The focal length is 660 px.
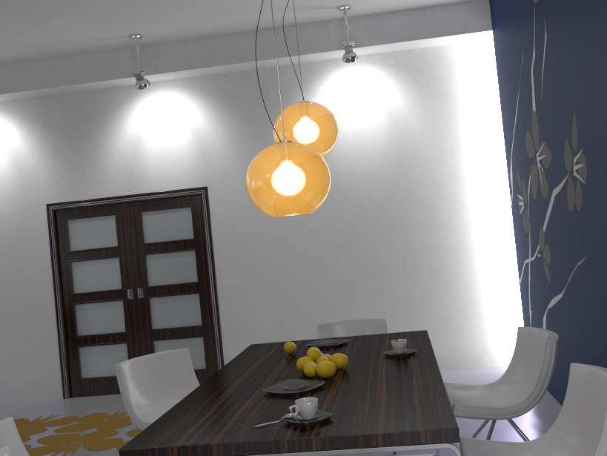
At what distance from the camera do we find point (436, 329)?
255 inches

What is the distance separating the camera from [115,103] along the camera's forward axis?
6.94 metres

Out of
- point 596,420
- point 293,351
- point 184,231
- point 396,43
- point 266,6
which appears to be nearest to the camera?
point 596,420

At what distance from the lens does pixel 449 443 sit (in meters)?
2.08

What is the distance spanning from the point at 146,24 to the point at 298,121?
10.5 ft

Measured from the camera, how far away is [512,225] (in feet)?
20.9

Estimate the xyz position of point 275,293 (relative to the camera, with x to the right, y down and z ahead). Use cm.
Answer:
(-29, 67, 669)

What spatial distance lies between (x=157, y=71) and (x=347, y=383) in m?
4.64

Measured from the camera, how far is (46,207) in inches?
277

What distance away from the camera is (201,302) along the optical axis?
22.4 ft

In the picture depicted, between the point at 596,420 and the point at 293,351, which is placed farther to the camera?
the point at 293,351

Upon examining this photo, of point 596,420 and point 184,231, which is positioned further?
point 184,231

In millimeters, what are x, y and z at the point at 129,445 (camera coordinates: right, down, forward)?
(-593, 740, 2264)

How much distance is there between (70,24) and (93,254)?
239 centimetres

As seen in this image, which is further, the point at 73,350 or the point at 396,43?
the point at 73,350

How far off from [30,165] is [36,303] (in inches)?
57.7

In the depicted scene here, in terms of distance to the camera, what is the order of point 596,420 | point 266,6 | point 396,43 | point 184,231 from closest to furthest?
point 596,420
point 266,6
point 396,43
point 184,231

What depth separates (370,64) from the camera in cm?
657

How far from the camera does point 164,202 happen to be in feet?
22.6

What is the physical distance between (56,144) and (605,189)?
5603 millimetres

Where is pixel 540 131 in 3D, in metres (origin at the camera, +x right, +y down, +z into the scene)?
(1.69, -0.69, 4.63)

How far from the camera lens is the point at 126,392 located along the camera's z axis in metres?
3.85

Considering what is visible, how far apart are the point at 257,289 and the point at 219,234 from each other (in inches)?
27.1
